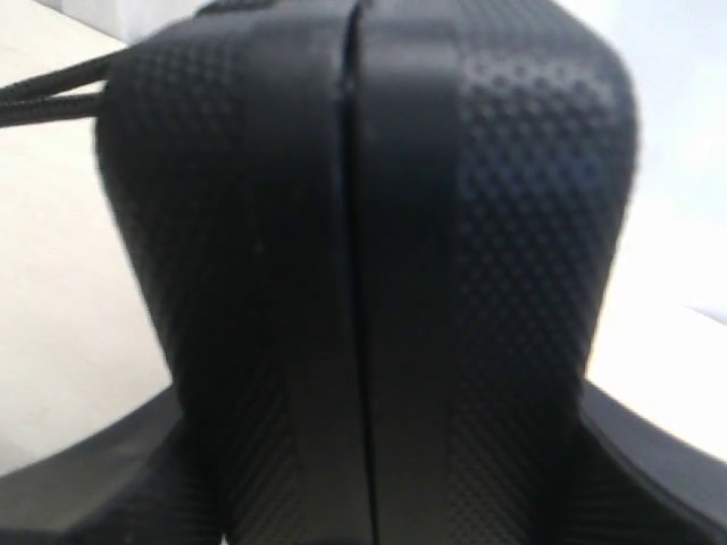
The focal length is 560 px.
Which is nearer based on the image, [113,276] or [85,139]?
[113,276]

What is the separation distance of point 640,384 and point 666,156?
0.21 meters

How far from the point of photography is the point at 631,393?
14.77 inches

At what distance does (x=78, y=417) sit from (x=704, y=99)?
1.621 ft

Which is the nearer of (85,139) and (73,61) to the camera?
(85,139)

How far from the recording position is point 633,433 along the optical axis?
8.0 cm

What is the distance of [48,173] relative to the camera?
0.36 metres

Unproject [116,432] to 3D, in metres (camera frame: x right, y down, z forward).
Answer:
(-0.036, 0.026, 0.082)

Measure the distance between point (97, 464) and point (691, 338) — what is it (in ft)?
1.63

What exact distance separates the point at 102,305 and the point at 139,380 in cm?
5.2

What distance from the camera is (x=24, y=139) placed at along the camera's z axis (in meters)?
0.39

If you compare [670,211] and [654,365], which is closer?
[654,365]

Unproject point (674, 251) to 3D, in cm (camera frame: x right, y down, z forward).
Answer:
(28.9, 0.2, 52.4)

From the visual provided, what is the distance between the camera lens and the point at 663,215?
512 mm

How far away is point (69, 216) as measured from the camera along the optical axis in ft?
1.10

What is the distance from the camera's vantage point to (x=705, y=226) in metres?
0.51

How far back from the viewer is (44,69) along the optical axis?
19.07 inches
